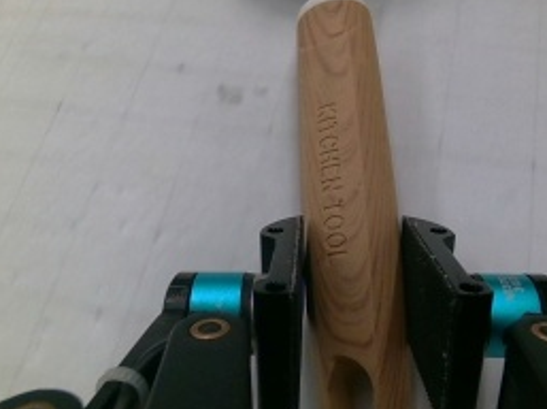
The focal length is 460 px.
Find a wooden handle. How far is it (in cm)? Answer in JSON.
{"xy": [347, 167], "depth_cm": 9.4}
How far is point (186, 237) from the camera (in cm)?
12.6
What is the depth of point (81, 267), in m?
0.13
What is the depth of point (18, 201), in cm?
13.7
